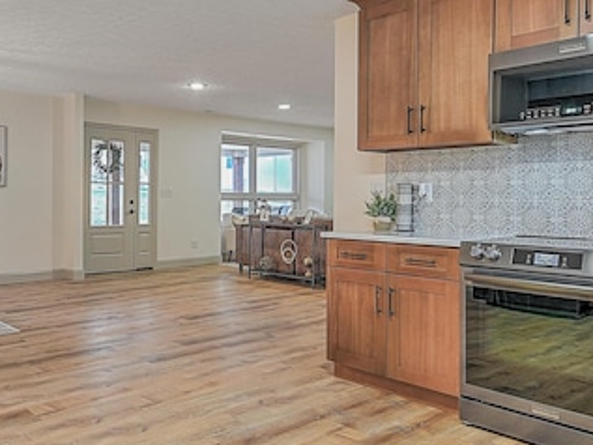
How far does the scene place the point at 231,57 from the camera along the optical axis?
18.6ft

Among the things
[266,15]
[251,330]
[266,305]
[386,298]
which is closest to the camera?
[386,298]

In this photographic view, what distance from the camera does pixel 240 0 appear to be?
13.2 feet

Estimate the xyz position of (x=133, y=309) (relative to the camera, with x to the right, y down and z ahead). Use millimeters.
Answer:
(-1643, 876, 5895)

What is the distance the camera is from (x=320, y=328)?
5337 millimetres

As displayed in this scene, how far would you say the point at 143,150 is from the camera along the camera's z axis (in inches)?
347

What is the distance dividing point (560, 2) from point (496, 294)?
1.47 m

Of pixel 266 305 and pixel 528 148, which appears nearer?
pixel 528 148

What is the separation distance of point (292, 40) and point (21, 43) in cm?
236

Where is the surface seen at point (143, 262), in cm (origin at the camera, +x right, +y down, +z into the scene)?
(-232, 61, 885)

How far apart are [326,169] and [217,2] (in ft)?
26.5

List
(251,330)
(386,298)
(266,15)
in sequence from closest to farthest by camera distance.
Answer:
1. (386,298)
2. (266,15)
3. (251,330)

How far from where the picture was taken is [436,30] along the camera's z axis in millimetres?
3621

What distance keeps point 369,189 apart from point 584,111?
1434 mm

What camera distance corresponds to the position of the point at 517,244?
309 centimetres

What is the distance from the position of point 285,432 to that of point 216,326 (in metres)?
2.39

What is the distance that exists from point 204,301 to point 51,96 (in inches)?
143

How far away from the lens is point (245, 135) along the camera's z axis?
10.6 meters

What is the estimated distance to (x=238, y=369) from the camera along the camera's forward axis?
4.01m

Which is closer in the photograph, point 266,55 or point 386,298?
point 386,298

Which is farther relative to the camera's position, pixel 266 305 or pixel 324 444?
pixel 266 305

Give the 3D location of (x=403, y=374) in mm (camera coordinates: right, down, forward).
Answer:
(566, 843, 3546)

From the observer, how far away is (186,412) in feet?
10.4
